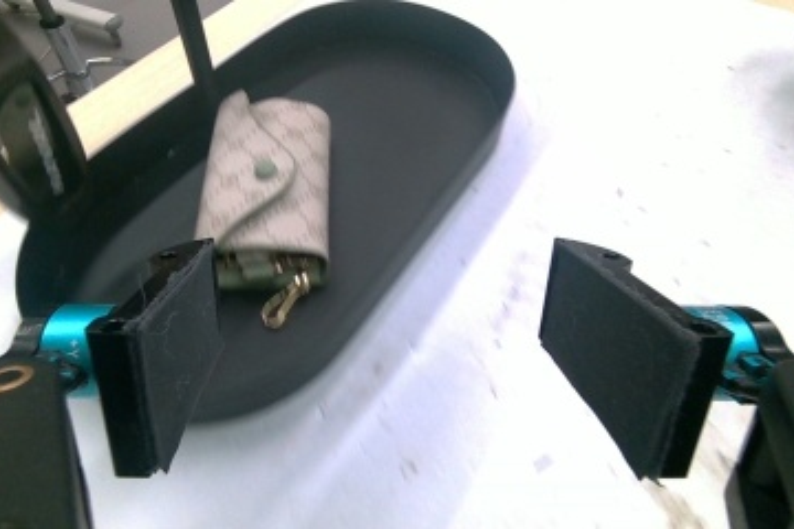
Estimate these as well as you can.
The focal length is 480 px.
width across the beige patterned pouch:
0.059 m
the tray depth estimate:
0.320 m
